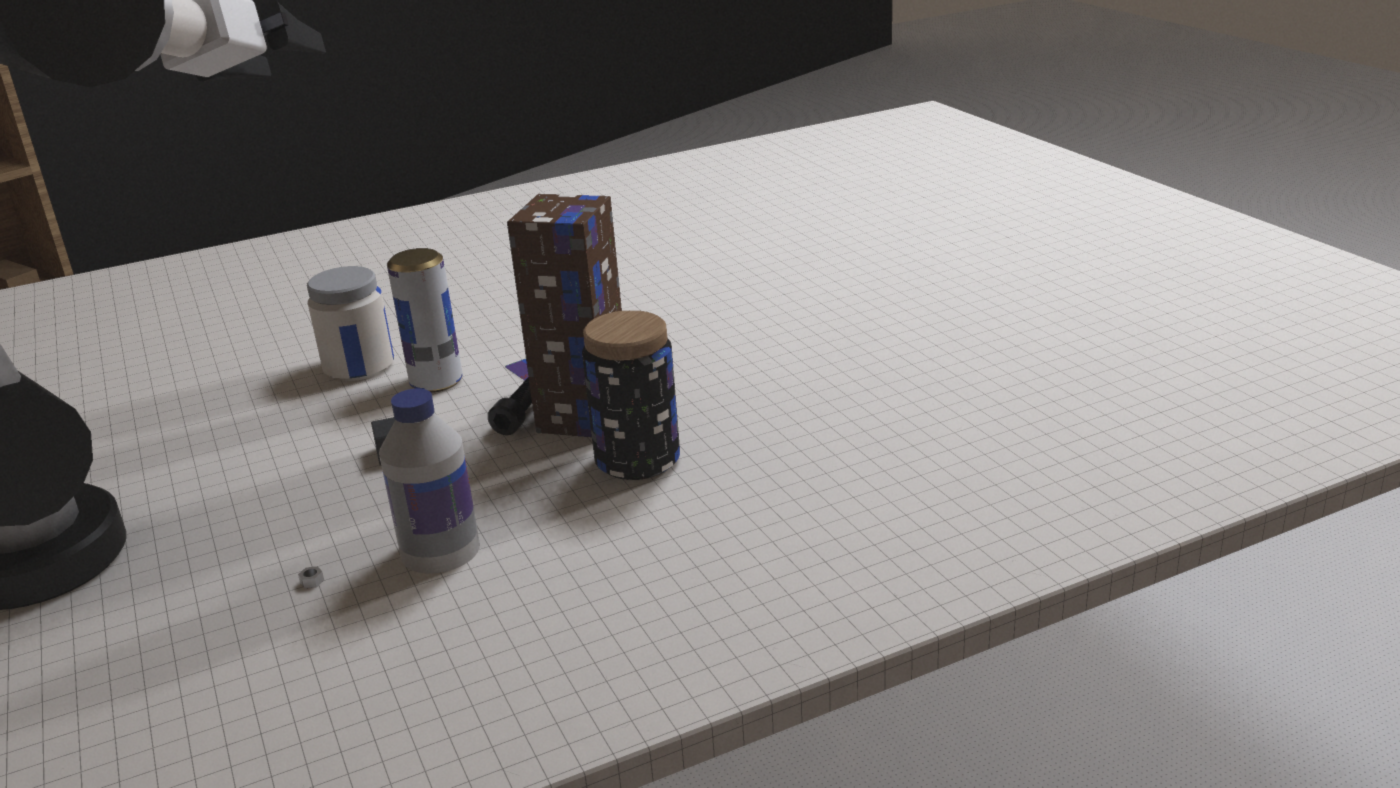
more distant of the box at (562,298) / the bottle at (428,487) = box
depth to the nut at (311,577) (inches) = 38.0
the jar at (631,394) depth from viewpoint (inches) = 40.6
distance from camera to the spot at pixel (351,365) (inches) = 49.8
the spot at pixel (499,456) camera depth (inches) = 44.4
